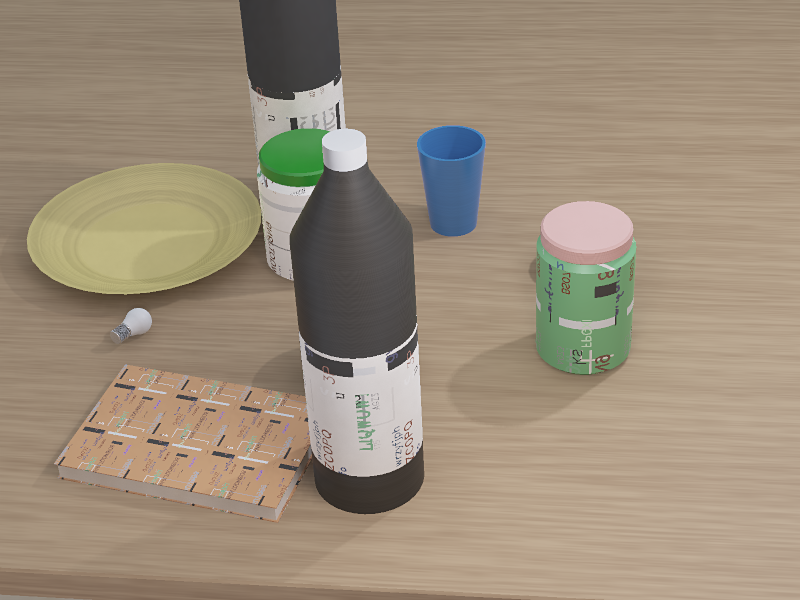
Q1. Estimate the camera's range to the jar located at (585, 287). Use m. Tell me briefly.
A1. Around 1.28 meters.

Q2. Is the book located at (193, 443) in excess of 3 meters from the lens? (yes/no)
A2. no

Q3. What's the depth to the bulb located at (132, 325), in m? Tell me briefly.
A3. Roughly 1.40 meters.

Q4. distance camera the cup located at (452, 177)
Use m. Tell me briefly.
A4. 1.47 meters, roughly.

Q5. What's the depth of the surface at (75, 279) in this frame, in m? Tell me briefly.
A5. Estimated at 1.46 meters.

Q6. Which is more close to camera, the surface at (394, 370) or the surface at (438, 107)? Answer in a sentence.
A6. The closer one is the surface at (394, 370).

